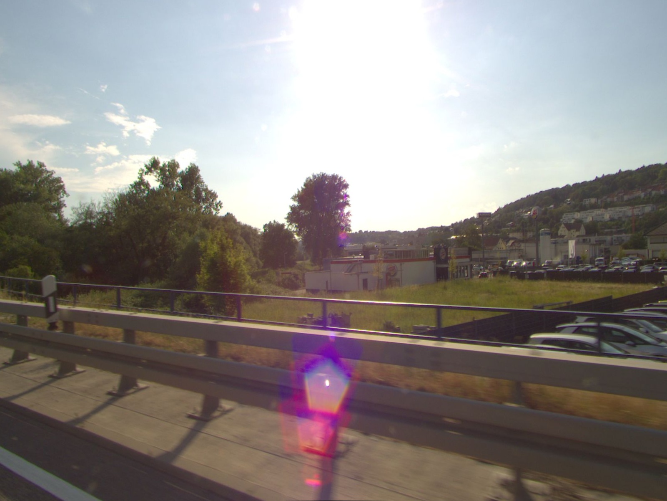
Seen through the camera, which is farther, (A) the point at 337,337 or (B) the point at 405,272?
(B) the point at 405,272

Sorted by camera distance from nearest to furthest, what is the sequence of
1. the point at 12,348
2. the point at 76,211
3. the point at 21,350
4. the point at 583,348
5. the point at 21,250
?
1. the point at 21,350
2. the point at 12,348
3. the point at 583,348
4. the point at 21,250
5. the point at 76,211

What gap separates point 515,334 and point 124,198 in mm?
71618

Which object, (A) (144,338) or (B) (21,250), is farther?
(B) (21,250)

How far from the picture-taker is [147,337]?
6.86m

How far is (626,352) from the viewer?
12.9 meters

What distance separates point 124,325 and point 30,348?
1.69 metres

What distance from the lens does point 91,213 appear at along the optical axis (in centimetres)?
7240

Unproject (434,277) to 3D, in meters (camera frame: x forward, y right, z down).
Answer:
(63.44, 15.63, 3.98)

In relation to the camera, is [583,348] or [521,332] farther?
[521,332]

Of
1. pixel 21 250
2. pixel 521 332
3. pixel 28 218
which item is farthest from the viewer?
pixel 28 218

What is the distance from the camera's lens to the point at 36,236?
65.4m

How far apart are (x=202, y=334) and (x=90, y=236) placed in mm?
56501

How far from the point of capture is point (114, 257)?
75.0 m

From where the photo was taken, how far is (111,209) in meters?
75.6

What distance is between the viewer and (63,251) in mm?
64612

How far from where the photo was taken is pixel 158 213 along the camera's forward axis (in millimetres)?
69982

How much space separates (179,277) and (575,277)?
54.5 m

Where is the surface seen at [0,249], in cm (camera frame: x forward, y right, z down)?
(5205, -4226, -18)

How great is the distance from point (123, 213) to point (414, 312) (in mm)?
64696

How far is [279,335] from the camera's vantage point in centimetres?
1460

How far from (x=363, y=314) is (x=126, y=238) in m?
66.5

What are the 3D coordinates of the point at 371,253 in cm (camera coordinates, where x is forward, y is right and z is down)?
(7409, 696, 48)
